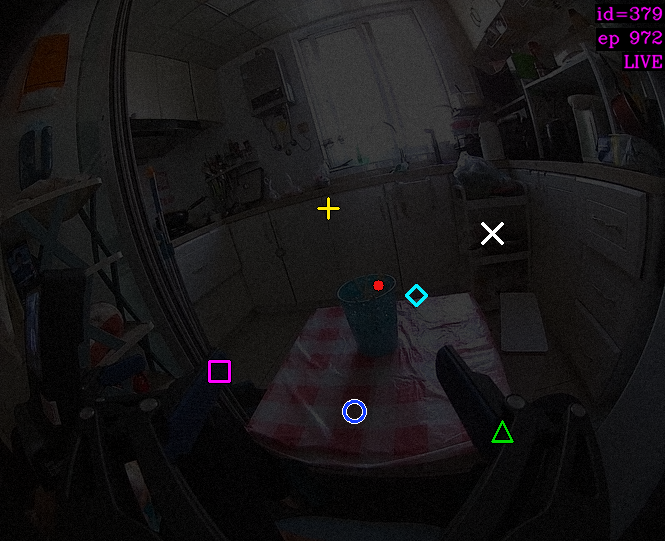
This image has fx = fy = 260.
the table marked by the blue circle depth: 43 centimetres
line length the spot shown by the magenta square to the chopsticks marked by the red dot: 53 centimetres
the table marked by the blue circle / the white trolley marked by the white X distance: 120 centimetres
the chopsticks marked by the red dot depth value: 60 centimetres
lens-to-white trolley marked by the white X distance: 116 centimetres
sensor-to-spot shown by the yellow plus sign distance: 146 centimetres
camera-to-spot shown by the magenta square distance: 10 centimetres
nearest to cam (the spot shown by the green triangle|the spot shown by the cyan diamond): The spot shown by the green triangle
